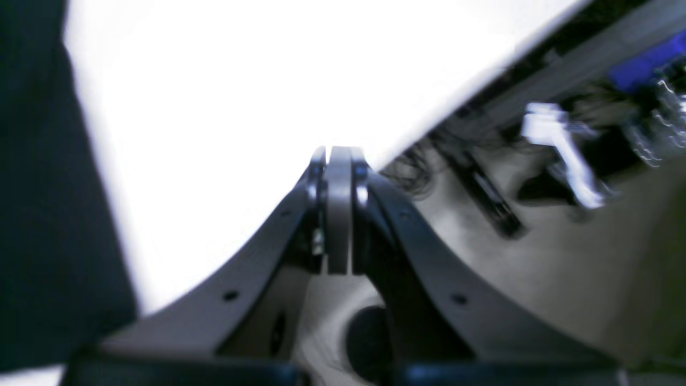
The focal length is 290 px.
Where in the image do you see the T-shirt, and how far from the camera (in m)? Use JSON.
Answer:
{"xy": [48, 214], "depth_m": 0.148}

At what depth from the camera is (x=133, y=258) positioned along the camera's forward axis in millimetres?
153

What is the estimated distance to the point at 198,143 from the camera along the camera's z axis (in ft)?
0.545

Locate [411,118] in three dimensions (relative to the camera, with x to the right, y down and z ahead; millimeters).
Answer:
(44, -49, 191)

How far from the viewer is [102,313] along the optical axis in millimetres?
146

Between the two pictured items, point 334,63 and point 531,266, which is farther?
point 531,266

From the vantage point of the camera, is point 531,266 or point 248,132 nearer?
point 248,132

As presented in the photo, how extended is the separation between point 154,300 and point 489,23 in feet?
0.920

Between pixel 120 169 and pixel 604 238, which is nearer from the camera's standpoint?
pixel 120 169

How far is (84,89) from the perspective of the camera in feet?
0.523

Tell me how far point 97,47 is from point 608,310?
146.9 cm

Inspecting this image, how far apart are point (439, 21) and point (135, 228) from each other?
0.233 m

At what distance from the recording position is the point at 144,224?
0.513 feet

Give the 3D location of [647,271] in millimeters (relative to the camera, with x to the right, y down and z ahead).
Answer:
(1146, 294, 1087)

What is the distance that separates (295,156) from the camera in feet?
0.574

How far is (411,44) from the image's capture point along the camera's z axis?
199mm

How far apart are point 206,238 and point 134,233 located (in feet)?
0.119

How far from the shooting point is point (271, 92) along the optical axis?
17.8 centimetres
